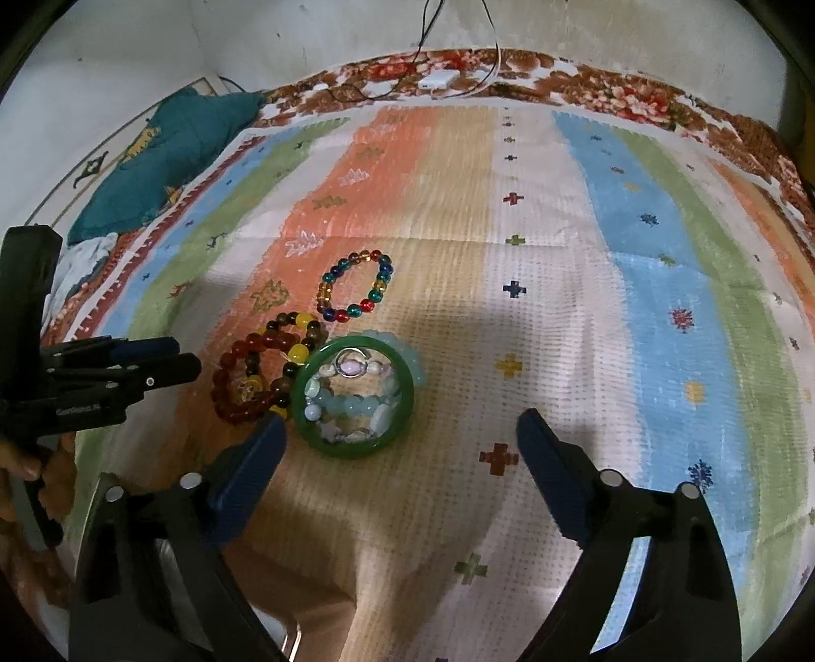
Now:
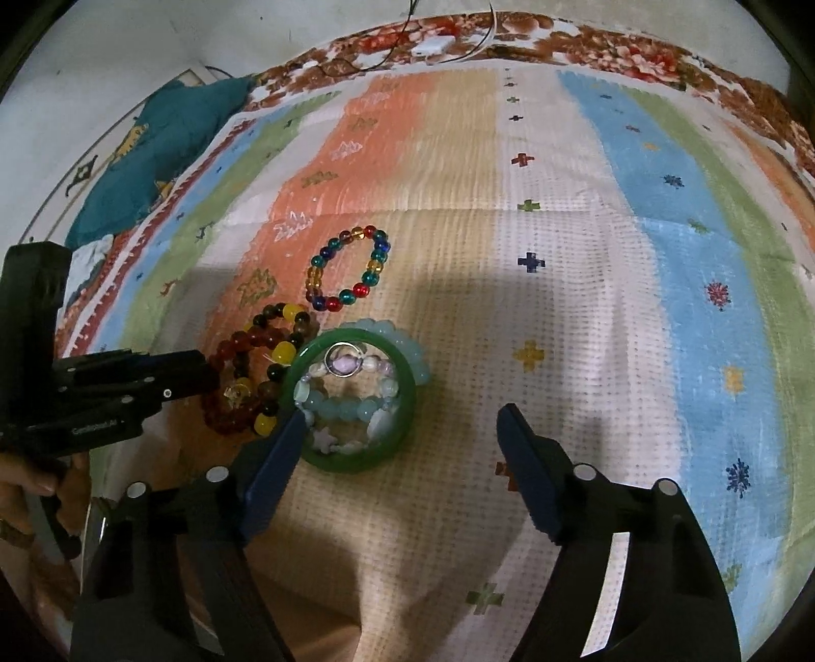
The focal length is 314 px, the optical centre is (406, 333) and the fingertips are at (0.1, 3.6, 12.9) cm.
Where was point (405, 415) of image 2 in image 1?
[404, 411]
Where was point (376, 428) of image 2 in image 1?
[378, 420]
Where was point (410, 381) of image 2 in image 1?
[409, 383]
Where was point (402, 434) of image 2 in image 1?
[400, 426]
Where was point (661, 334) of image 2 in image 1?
[625, 352]
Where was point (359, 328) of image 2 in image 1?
[366, 336]
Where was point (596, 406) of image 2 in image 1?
[565, 409]
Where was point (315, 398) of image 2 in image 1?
[323, 395]
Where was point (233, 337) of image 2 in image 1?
[248, 339]
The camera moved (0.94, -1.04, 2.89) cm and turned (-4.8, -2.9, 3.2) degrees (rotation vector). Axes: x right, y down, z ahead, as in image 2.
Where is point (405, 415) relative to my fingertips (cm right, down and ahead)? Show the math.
Same point in image 1: (404, 411)
Lens distortion: small
Corrected for the turn = (404, 411) rotated by (4.8, 2.9, -3.2) degrees = (423, 383)
Shift in y = 383 − 415 = -32 px
Pixels from centre = 383 − 333 = 50 px
Depth = (focal length × move down − pixels from centre × move ahead) ÷ shift = (314 × (-1.04) − 50 × 2.89) ÷ (-32) = (-326.56 − 144.5) ÷ (-32) = -471.06 ÷ (-32) = 14.7 cm
Right of the camera = (x − centre x) × depth ÷ focal length = (405 − 406) × 14.7 ÷ 314 = 0.0 cm
Down from the camera = (y − centre y) × depth ÷ focal length = (415 − 333) × 14.7 ÷ 314 = 3.8 cm
Offset = (right, down, depth) − fingertips = (0.0, 3.8, 14.7) − (0.1, 3.6, 12.9) = (-0.1, 0.2, 1.8) cm
Between the fingers? no
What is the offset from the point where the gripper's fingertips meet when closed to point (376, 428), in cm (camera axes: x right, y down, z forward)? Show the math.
Same point in image 1: (378, 420)
Lens distortion: small
Corrected for the turn = (378, 420) rotated by (4.8, 2.9, -3.2) degrees = (398, 393)
Shift in y = 393 − 428 = -35 px
Pixels from centre = 393 − 333 = 60 px
Depth = (focal length × move down − pixels from centre × move ahead) ÷ shift = (314 × (-1.04) − 60 × 2.89) ÷ (-35) = (-326.56 − 173.4) ÷ (-35) = -499.96 ÷ (-35) = 14.3 cm
Right of the camera = (x − centre x) × depth ÷ focal length = (376 − 406) × 14.3 ÷ 314 = -1.4 cm
Down from the camera = (y − centre y) × depth ÷ focal length = (428 − 333) × 14.3 ÷ 314 = 4.3 cm
Offset = (right, down, depth) − fingertips = (-1.4, 4.3, 14.3) − (0.1, 3.6, 12.9) = (-1.5, 0.7, 1.4) cm
Between the fingers? maybe
